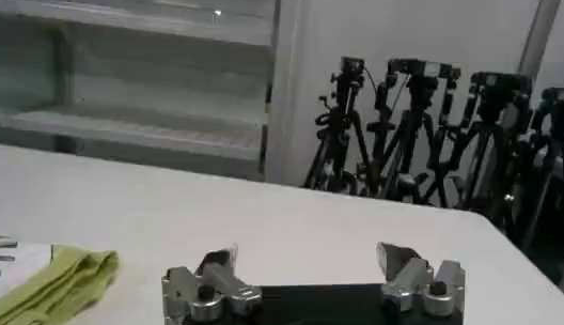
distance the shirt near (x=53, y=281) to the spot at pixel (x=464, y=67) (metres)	1.73
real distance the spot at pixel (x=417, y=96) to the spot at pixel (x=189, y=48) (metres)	0.91
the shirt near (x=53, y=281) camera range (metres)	0.34
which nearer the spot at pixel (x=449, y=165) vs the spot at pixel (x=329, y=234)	spot at pixel (x=329, y=234)
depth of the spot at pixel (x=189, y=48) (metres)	1.48
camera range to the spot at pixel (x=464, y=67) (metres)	1.60
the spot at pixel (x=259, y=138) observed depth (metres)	1.34
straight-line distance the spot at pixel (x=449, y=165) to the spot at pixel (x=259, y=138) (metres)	0.77
